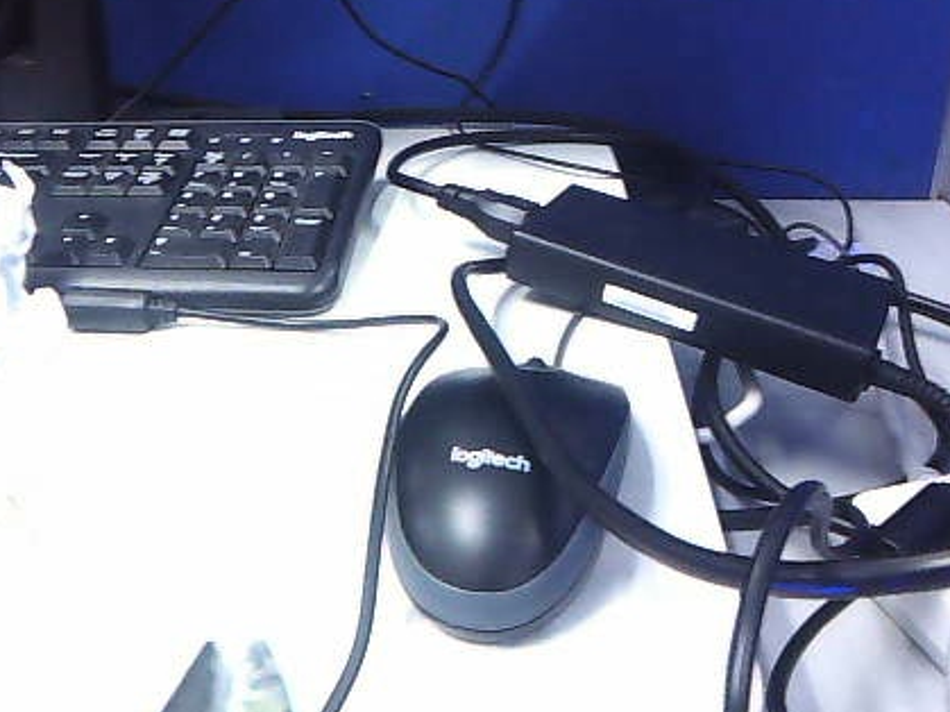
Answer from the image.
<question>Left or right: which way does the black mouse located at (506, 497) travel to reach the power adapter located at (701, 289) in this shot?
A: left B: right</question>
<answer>B</answer>
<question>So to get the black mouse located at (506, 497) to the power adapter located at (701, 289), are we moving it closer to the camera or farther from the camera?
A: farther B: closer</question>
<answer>A</answer>
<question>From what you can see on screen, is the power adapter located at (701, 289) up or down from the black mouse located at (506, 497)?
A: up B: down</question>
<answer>A</answer>
